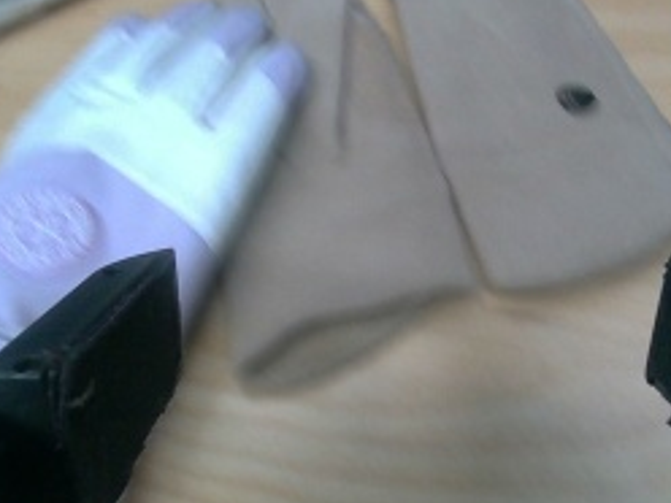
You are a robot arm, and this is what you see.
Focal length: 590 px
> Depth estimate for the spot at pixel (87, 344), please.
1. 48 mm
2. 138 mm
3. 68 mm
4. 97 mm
3
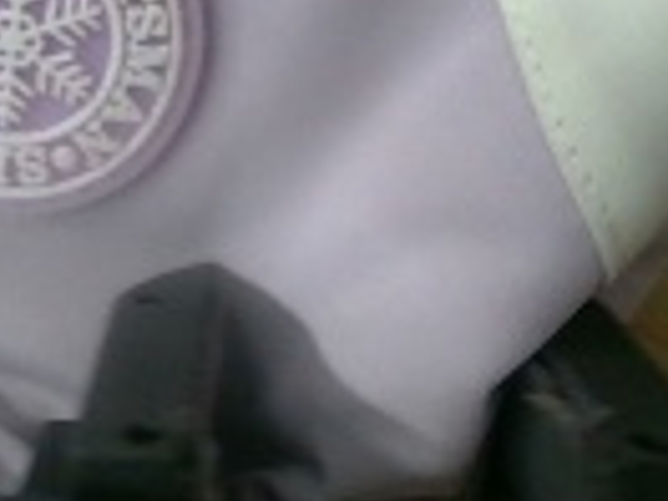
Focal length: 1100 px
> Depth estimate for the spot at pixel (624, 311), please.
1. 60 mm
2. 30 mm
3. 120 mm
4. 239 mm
3
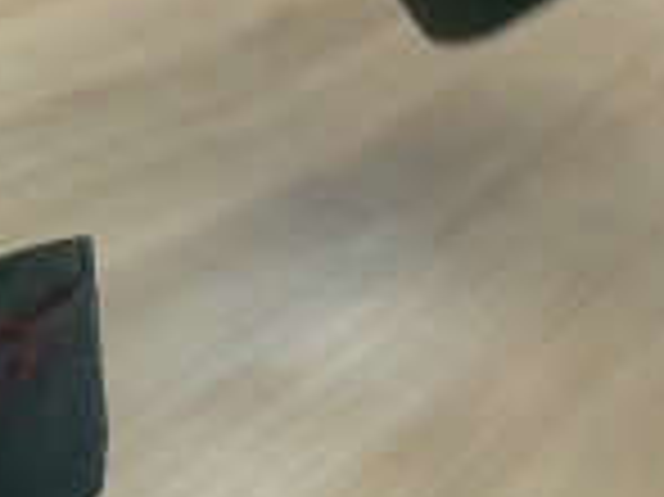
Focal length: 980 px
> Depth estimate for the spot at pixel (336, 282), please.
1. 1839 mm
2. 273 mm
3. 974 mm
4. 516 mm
2
